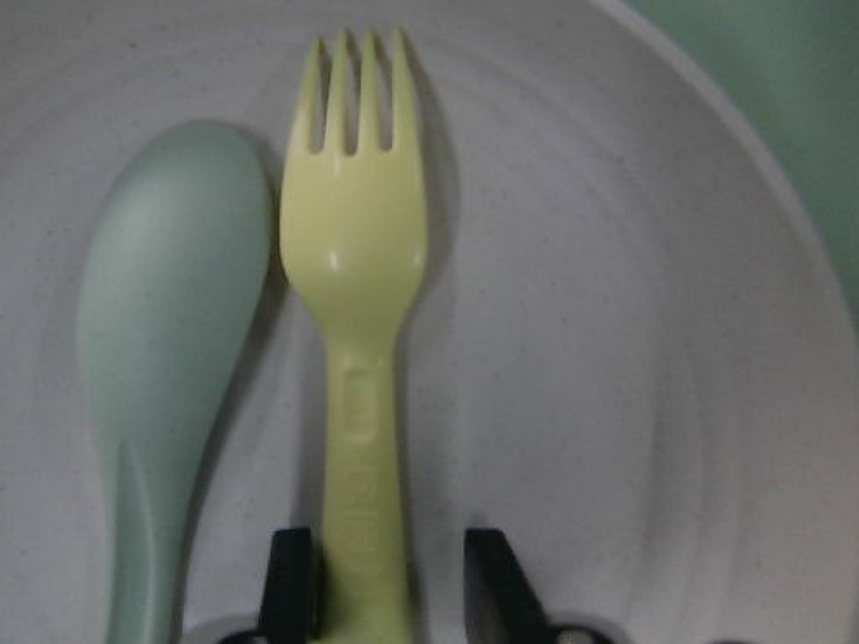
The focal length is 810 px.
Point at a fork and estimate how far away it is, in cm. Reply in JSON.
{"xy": [351, 203], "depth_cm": 14.0}
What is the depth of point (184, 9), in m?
0.143
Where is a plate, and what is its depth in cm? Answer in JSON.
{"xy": [632, 386], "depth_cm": 14.4}
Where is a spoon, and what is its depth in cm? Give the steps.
Location: (177, 256)
Endpoints: (81, 374), (217, 408)
Apparent size = √((217 - 81)² + (408 - 374)²) = 140 px
Real size ≈ 2.6 cm
Depth = focal length · real size / apparent size = 810 · 2.6 / 140 = 15.0 cm
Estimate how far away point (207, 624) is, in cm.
15.5
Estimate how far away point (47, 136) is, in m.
0.153
